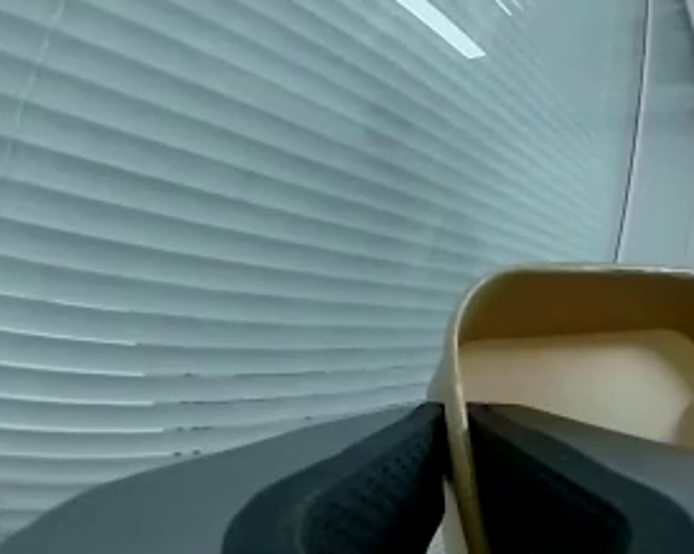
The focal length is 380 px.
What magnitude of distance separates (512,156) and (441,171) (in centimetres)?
12.9

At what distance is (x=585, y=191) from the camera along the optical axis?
0.556 metres

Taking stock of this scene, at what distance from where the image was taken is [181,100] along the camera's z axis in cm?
22.6

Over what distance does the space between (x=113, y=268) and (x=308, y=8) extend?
0.730ft

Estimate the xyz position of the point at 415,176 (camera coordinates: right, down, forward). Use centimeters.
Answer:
(6.2, -9.4, 34.6)

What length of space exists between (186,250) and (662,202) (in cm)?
121.5

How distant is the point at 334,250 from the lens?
320 millimetres

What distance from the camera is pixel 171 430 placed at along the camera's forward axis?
0.925 feet

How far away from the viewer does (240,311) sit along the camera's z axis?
28.8 centimetres

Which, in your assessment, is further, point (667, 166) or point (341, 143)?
point (667, 166)

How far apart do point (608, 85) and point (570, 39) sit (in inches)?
6.87

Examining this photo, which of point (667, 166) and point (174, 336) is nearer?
point (174, 336)

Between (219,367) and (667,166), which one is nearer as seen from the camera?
(219,367)

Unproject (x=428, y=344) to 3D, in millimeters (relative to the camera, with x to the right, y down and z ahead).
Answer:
(86, 75, 415)

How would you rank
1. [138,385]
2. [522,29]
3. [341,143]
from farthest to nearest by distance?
[522,29], [341,143], [138,385]

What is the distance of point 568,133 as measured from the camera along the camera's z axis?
488mm

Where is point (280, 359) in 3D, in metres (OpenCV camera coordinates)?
(-0.054, 0.066, 0.318)

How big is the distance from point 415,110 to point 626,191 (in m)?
0.627

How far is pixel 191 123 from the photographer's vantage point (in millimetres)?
234

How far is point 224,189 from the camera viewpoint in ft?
0.848

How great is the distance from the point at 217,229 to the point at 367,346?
0.177 m

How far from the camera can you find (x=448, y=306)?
41.8 cm

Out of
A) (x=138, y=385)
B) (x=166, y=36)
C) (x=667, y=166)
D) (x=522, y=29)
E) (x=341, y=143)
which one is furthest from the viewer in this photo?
(x=667, y=166)
